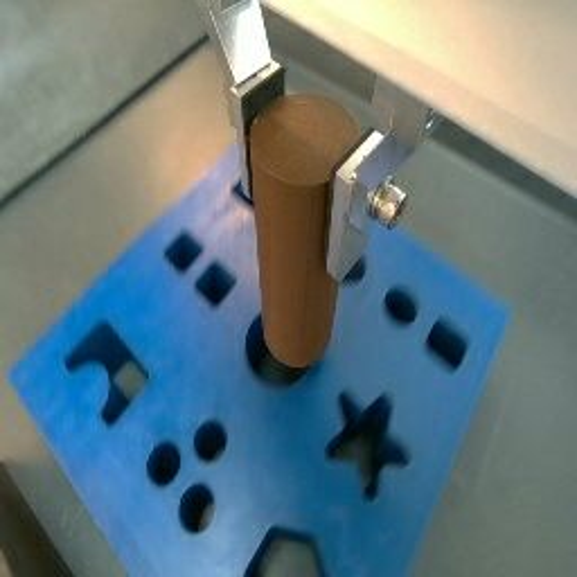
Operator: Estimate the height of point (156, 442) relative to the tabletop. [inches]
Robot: 2.0
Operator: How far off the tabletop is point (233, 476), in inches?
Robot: 2.0
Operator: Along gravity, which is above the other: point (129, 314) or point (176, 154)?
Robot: point (129, 314)
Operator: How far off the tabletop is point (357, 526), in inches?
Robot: 2.0
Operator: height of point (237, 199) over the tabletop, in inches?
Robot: 2.0
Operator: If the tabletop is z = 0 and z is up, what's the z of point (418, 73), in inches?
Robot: 8.1
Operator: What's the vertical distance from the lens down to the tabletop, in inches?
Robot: 9.8
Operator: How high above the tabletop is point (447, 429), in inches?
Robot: 2.0
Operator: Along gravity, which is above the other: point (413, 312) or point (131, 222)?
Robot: point (413, 312)
